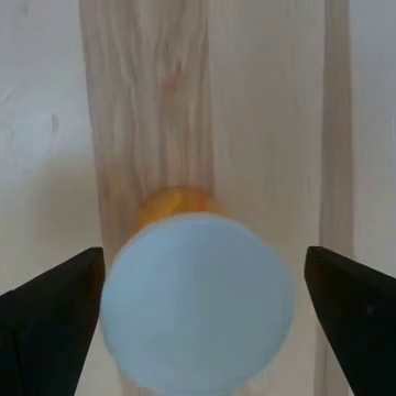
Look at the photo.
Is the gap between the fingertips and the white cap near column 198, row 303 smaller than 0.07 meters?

Yes

